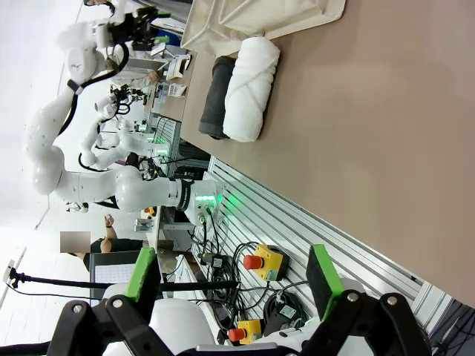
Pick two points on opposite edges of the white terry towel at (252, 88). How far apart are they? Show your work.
Physical span ≈ 8.3 cm
Opposite edges: (229, 83), (269, 93)
Span in pixels = √((269 − 229)² + (93 − 83)²) = 41 px
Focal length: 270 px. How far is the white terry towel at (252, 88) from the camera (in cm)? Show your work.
Distance = focal length × physical span / span in pixels = 270 × 8.3 / 41 = 54.7 cm
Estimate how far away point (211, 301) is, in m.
0.967
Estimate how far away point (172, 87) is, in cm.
236.8
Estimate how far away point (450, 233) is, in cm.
21.0
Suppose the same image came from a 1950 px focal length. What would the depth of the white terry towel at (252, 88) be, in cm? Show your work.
Distance = focal length × physical span / span in pixels = 1950 × 8.3 / 41 = 394.8 cm
